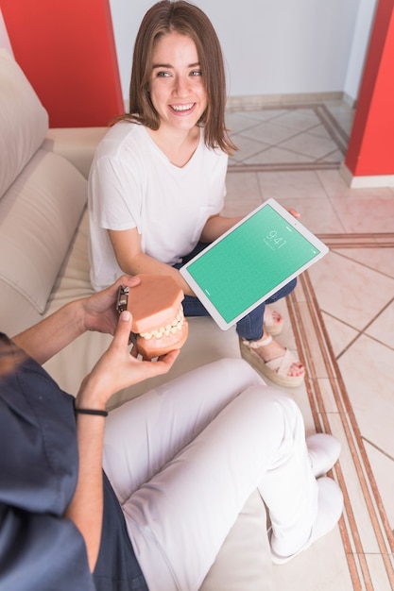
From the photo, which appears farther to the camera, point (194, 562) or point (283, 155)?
point (283, 155)

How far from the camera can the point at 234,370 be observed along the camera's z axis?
99 cm

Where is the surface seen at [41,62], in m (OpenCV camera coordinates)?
(-0.78, -1.17, 2.12)

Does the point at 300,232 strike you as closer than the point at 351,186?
Yes

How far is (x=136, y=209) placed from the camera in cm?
115

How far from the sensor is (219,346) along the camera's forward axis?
1.19m

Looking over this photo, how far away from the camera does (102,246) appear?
1.25 meters

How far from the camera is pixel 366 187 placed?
2.63 meters

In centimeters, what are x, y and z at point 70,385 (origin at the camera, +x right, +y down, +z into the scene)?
(-32, 23, 106)

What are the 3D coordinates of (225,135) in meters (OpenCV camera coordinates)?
(0.09, -0.51, 1.35)

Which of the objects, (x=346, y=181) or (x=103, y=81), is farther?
(x=346, y=181)

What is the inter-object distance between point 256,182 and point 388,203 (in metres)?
0.81

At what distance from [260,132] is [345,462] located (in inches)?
111

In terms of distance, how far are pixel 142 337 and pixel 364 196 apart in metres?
2.20

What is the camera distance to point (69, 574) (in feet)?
1.56

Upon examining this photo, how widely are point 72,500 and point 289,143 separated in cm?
317

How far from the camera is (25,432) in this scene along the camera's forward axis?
0.49m

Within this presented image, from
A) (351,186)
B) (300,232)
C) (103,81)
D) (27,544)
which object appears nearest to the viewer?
(27,544)

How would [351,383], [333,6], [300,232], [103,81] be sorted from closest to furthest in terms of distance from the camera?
[300,232] < [351,383] < [103,81] < [333,6]

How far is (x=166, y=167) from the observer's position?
119 cm

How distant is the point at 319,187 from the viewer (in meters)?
2.67

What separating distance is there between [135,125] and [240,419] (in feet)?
2.68

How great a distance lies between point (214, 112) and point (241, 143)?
2.14 metres
